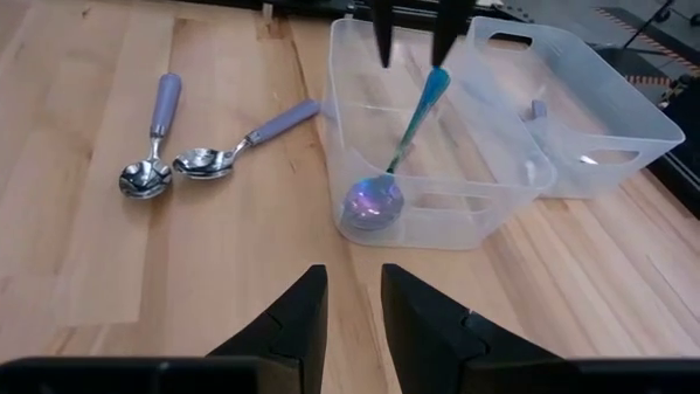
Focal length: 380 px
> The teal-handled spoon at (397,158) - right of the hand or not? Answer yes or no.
Yes
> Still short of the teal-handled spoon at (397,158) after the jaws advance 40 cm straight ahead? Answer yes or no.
No
